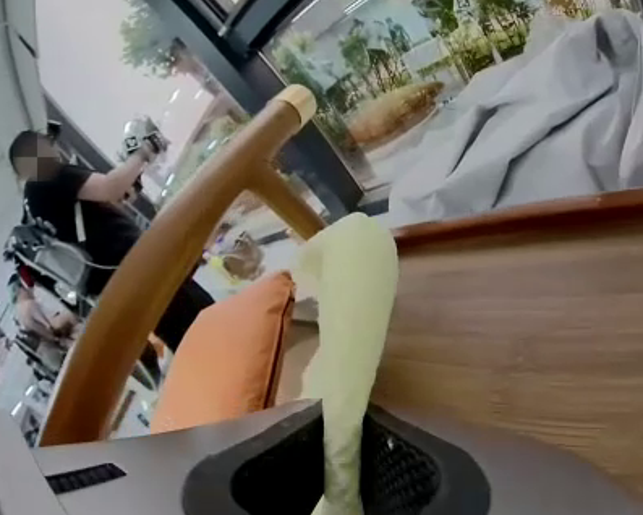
Point to any cloth. It may not be in the frame, in which case answer "absent". -> (x=357, y=314)
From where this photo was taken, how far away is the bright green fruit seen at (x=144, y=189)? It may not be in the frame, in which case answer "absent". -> absent
